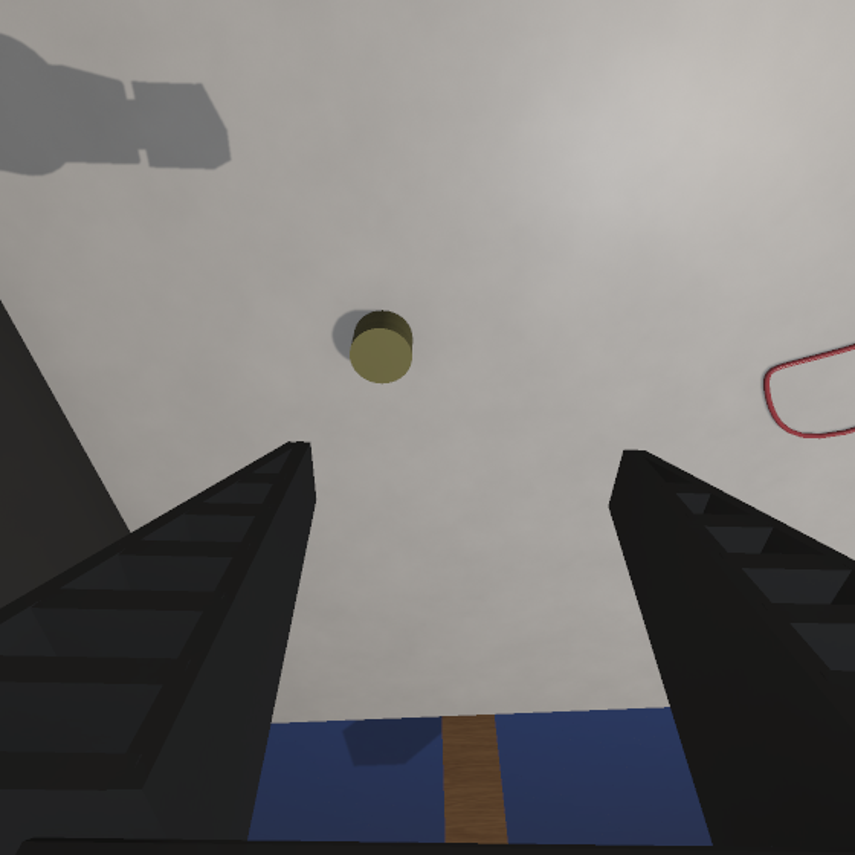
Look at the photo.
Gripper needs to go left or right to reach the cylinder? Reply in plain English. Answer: I'd say left.
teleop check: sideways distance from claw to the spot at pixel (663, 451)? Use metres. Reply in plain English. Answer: From here, 0.205m to the right.
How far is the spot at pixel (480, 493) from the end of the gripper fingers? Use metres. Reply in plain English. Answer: About 0.410m from the spot at pixel (480, 493).
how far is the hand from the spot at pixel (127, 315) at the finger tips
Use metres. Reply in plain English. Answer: Around 0.387m to the spot at pixel (127, 315).
